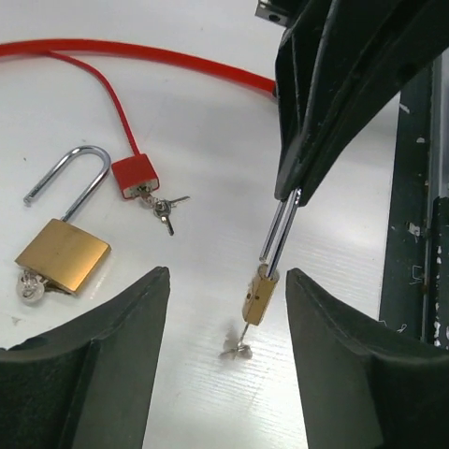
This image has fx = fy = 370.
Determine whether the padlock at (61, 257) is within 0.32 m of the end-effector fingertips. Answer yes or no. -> yes
